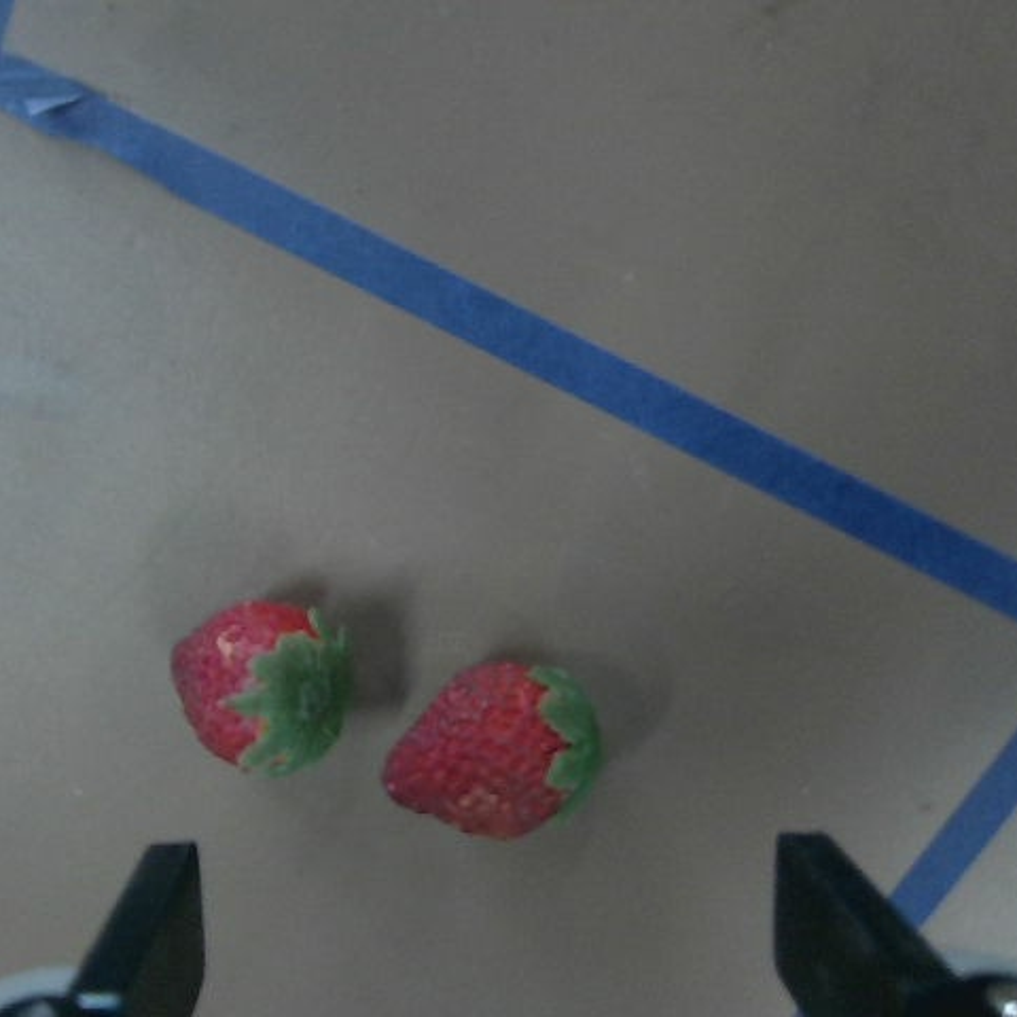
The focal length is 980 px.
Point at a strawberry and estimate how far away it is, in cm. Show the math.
Pixel: (261, 676)
Edge pixels: (176, 688), (348, 688)
Span in pixels = 348 - 176 = 172 px
True span ~ 3.1 cm
Distance from the camera = focal length * true span / span in pixels = 980 * 3.1 / 172 = 17.7 cm
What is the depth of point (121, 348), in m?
0.184
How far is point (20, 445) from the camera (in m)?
0.191
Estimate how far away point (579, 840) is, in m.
0.203
